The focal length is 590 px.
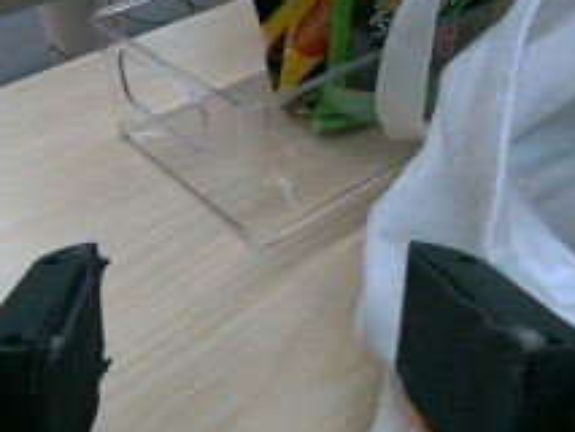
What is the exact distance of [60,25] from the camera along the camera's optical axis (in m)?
1.80

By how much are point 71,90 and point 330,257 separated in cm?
25.2

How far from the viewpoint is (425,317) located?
3.79 inches

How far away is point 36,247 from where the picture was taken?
0.29 m

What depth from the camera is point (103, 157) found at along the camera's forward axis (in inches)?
13.86

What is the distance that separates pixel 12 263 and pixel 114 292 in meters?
0.06

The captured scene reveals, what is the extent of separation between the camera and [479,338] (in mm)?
81

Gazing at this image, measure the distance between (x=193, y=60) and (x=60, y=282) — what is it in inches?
15.60

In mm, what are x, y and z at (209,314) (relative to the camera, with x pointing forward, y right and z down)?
(256, -35, 44)

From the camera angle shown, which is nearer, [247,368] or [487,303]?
[487,303]

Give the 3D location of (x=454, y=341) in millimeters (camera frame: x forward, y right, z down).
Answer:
(88, 24, 18)

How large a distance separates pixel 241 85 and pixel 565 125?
0.686 feet

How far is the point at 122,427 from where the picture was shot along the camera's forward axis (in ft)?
0.70

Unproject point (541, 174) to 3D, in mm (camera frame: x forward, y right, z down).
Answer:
(295, 118, -19)

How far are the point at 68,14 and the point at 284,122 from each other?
5.205 feet

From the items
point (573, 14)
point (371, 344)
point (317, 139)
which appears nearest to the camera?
point (371, 344)

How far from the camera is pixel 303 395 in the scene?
0.23 metres

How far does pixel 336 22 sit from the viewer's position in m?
0.31

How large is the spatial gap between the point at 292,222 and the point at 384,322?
13.7 centimetres

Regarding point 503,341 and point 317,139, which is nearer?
point 503,341

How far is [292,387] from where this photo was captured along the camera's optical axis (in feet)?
0.75

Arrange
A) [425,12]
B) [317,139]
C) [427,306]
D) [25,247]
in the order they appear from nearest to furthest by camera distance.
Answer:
[427,306], [425,12], [25,247], [317,139]

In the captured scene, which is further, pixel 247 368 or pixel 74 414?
pixel 247 368
